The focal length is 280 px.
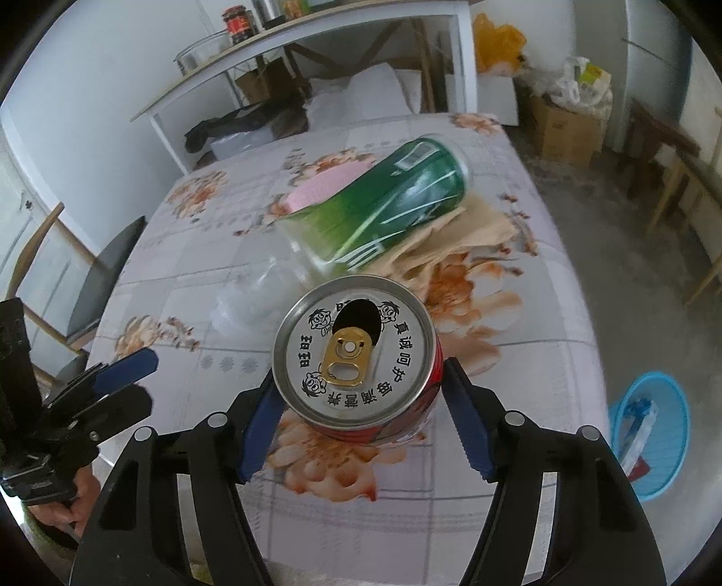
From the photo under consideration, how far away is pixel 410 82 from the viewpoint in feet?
3.051

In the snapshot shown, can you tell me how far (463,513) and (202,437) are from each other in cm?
12.1

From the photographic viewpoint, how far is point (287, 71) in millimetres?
1259

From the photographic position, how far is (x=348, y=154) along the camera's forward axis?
32.2 centimetres

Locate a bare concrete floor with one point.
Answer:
[608,225]

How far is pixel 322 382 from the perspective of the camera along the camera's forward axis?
0.286ft

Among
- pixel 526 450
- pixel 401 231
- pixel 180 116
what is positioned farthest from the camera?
pixel 180 116

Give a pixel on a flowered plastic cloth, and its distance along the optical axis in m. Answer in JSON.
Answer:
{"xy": [518, 360], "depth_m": 0.137}

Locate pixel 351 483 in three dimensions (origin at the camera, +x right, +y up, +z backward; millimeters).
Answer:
(-9, -97, -121)

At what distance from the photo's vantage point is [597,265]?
0.653 m

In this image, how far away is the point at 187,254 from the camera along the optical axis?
0.917ft

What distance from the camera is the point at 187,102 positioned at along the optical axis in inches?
40.17

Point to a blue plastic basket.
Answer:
(650, 432)

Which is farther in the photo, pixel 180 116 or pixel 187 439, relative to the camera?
pixel 180 116

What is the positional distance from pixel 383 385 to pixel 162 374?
0.212 m

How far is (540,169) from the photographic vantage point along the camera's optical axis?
946 millimetres

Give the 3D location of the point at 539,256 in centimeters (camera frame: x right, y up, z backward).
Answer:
(12.6, 3.0, -17.7)

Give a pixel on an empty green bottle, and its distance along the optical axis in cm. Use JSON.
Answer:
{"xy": [384, 203], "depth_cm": 17.6}

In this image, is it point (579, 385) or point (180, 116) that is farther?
point (180, 116)

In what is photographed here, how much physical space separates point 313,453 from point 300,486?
0.072 feet

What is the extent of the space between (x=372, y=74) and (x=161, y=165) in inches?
48.51
